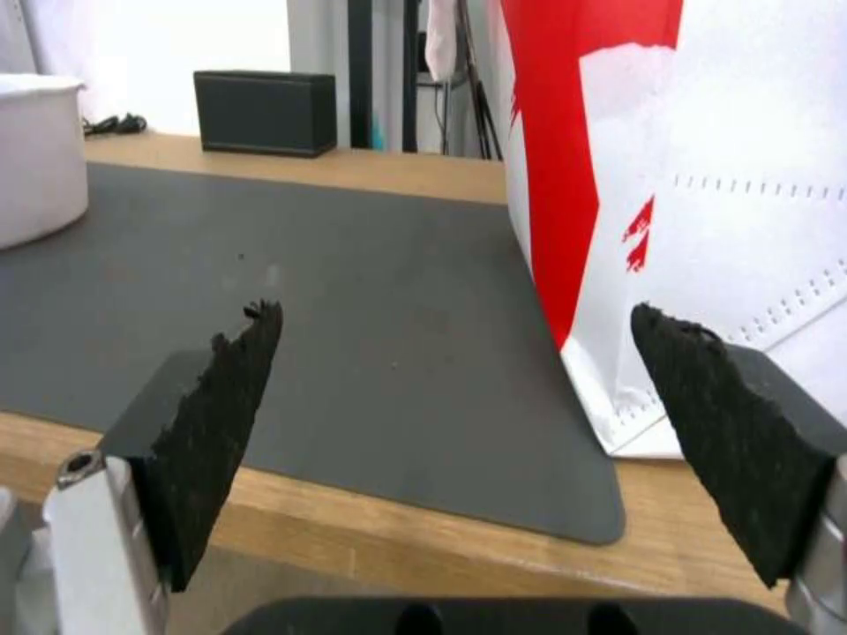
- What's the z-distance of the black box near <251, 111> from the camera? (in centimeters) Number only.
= 70.7
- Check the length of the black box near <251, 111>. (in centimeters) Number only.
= 22.8
